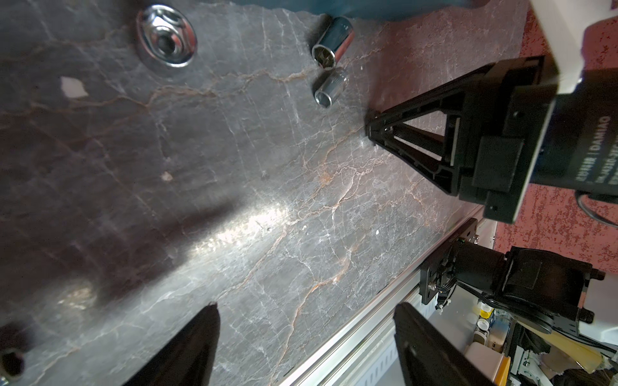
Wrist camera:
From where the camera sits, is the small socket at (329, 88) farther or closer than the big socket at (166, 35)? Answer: Farther
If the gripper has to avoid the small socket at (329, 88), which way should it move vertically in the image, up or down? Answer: Down
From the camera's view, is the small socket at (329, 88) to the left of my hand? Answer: No
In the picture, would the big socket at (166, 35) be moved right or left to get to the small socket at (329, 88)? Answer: Right
